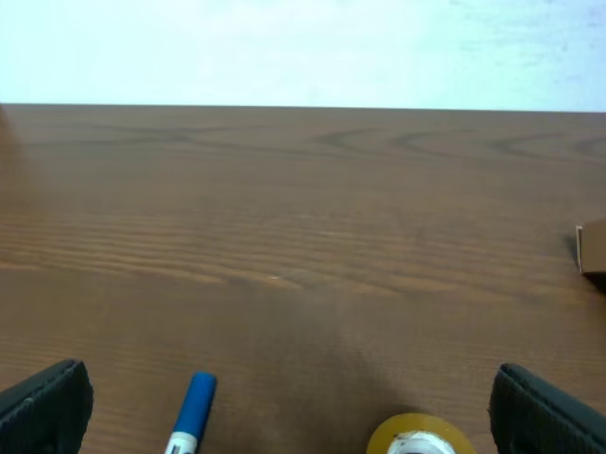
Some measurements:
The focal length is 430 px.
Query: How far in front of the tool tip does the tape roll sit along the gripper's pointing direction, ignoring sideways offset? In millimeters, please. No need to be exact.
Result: The approach depth from the fingertips to the tape roll is about 81 millimetres.
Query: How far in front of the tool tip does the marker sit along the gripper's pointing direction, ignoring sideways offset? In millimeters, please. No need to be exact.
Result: The approach depth from the fingertips to the marker is about 91 millimetres.
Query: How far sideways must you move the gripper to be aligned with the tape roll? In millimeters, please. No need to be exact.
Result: Taken left-right from the claw, the tape roll is located 70 millimetres right.
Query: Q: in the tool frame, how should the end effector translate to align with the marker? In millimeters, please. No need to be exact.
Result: Lining the jaws up with the marker requires a translation of 51 millimetres left and 123 millimetres down.
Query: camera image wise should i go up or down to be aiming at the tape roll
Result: In the gripper's camera frame, the direction toward the tape roll is down.
